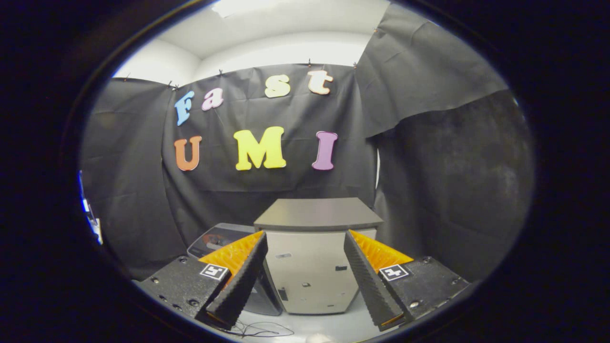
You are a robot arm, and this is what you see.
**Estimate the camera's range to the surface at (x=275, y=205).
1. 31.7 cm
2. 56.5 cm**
2.

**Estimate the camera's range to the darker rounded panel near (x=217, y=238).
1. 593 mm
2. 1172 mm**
1.

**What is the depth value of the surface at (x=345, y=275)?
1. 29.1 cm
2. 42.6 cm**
2.

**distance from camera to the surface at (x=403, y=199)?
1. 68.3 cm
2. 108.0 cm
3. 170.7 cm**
1.

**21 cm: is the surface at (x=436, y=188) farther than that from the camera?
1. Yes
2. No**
1.

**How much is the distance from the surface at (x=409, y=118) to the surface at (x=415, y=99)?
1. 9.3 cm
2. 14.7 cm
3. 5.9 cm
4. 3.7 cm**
2.

